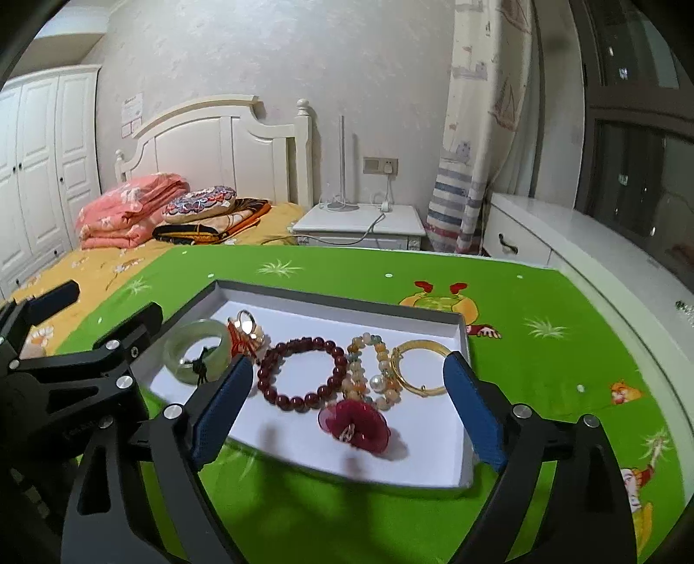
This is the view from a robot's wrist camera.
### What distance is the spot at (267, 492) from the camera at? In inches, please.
5.3 inches

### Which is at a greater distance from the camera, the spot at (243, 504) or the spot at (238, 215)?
The spot at (238, 215)

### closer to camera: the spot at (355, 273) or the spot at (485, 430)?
The spot at (485, 430)

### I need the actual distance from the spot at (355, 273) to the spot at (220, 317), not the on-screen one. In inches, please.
7.6 inches

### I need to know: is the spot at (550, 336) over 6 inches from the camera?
Yep

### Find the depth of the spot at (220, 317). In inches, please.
11.4 inches

